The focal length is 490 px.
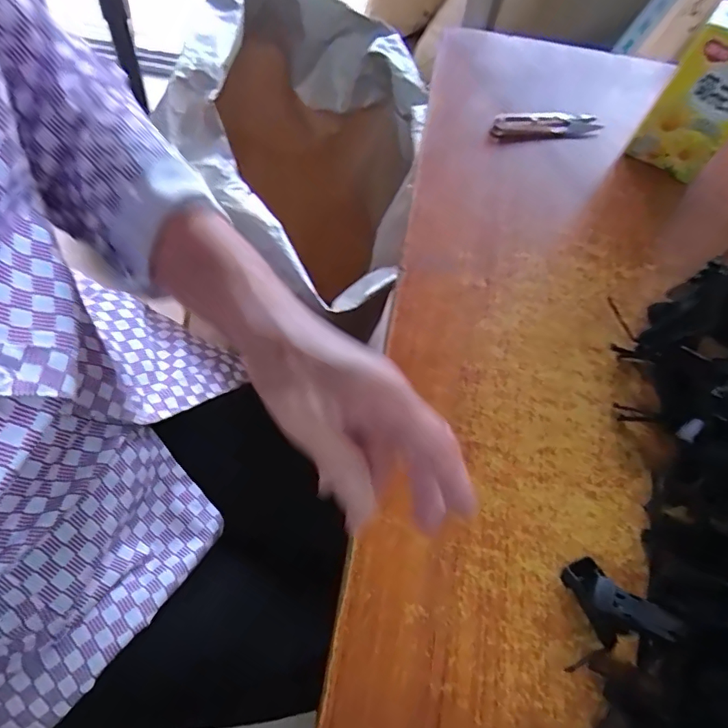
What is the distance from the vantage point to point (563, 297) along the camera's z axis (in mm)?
397

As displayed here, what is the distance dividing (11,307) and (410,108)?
432mm

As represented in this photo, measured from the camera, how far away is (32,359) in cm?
24.6

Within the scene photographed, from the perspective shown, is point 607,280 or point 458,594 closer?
point 458,594

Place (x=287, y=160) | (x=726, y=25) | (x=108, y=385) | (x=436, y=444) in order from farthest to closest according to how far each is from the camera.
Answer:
(x=287, y=160)
(x=726, y=25)
(x=108, y=385)
(x=436, y=444)

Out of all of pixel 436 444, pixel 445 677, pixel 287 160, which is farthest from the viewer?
pixel 287 160

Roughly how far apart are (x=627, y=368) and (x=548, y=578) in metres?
0.165

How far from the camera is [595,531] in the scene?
1.035ft

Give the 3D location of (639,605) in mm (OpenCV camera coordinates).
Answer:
(150, 132, 266)

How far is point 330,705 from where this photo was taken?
0.259 m

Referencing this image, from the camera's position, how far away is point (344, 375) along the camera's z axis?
238 mm

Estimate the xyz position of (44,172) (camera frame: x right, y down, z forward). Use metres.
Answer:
(-0.187, -0.111, 0.290)

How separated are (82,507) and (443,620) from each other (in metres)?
0.236

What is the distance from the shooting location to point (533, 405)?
353mm

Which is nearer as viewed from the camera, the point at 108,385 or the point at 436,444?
the point at 436,444

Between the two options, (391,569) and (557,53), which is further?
(557,53)

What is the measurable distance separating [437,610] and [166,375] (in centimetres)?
27.5

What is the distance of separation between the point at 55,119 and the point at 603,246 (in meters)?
0.398

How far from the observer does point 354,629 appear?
0.278 meters

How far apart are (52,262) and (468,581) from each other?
304 millimetres

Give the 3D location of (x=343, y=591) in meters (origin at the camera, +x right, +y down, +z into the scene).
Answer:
(-0.012, 0.137, 0.287)

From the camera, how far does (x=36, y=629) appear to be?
284 millimetres

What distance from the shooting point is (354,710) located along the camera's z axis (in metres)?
0.257
